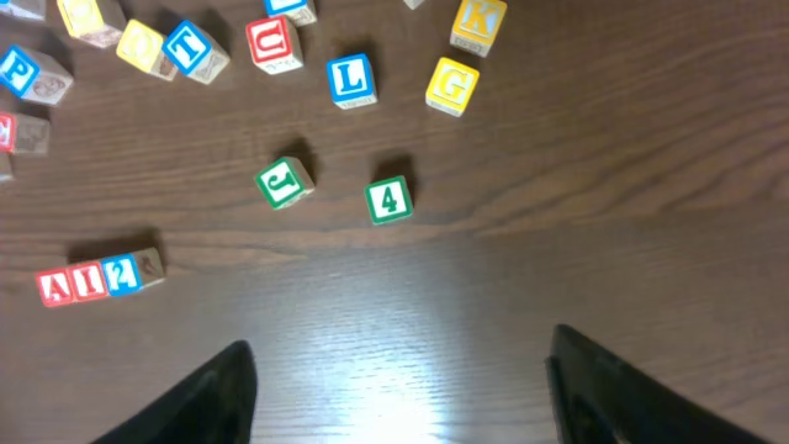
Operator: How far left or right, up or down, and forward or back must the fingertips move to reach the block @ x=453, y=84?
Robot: 1.7 in right; 1.6 in up; 8.9 in forward
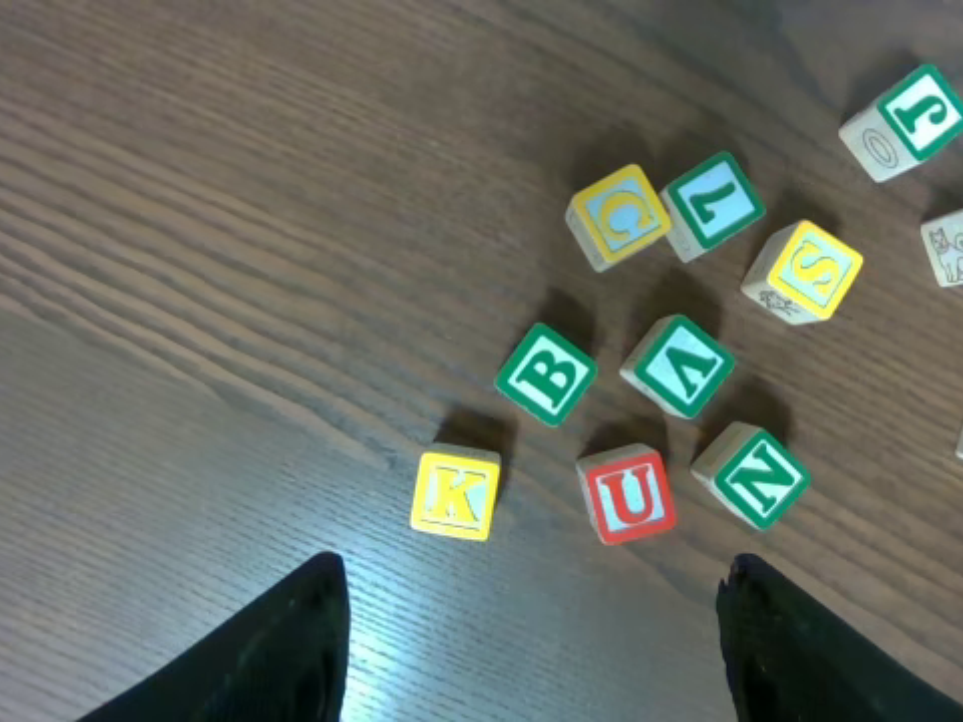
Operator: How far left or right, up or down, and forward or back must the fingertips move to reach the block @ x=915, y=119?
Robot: 6.0 in right; 1.8 in up; 7.9 in forward
